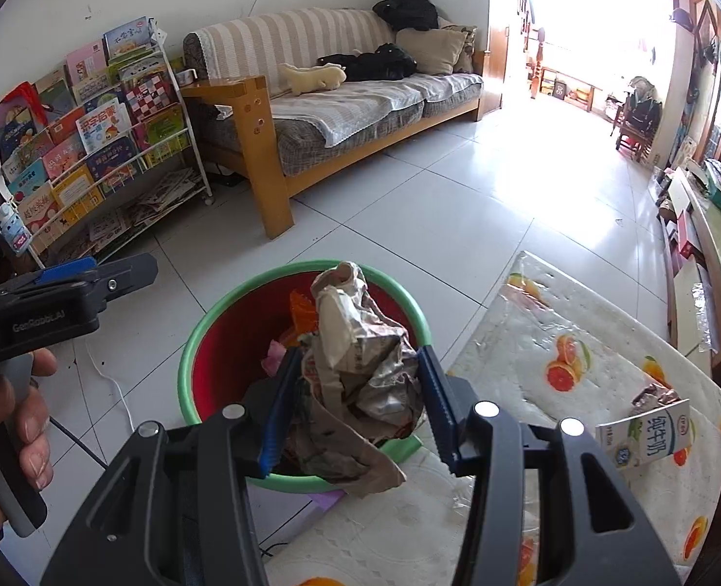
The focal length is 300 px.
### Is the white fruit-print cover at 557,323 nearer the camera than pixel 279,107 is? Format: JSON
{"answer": true}

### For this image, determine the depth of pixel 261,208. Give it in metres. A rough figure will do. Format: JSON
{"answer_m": 0.98}

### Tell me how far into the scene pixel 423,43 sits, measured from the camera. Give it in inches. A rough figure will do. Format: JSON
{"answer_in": 55}

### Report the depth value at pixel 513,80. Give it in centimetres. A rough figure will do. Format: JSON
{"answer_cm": 215}

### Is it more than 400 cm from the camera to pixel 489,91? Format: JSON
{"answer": false}

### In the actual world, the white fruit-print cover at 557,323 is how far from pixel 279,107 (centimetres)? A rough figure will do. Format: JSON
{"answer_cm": 123}

